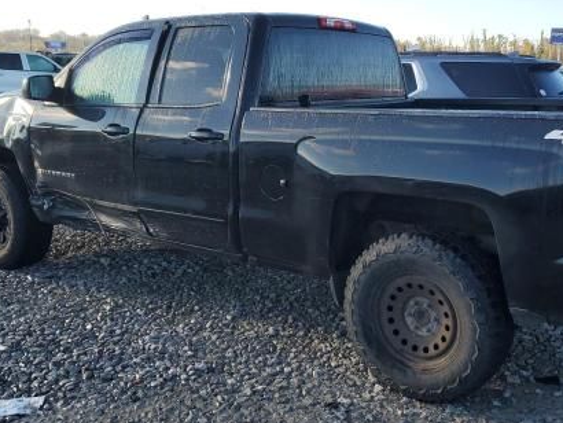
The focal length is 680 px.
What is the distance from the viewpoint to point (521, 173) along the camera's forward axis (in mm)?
2899

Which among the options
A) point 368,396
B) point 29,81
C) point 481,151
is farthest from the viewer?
point 29,81

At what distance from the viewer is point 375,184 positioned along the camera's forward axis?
3355 mm

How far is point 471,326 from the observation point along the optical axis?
3187mm

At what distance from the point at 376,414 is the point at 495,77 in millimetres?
5669

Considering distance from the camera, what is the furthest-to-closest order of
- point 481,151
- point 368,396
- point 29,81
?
point 29,81
point 368,396
point 481,151

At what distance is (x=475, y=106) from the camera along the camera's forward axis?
4874 millimetres

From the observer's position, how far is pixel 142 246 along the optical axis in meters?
6.21

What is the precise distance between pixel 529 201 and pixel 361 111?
98cm

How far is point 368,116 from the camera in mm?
3400

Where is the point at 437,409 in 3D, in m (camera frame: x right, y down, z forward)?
(0.78, 1.00, 3.36)

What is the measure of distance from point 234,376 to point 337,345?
28.0 inches

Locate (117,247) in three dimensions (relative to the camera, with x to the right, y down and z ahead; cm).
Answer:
(-146, 32, 623)

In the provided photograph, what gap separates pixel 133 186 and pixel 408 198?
1.99 meters

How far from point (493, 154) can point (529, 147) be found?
0.16 metres

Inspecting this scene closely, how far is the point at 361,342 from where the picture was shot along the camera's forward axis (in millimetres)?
3555

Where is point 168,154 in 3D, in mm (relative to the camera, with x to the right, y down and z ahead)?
(-699, -354, 4299)

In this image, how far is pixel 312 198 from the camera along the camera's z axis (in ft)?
11.9

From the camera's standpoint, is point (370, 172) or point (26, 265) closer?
point (370, 172)

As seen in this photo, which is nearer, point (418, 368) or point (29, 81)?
point (418, 368)

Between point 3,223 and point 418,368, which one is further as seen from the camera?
point 3,223

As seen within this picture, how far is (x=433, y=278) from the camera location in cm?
329

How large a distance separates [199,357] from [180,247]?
79cm
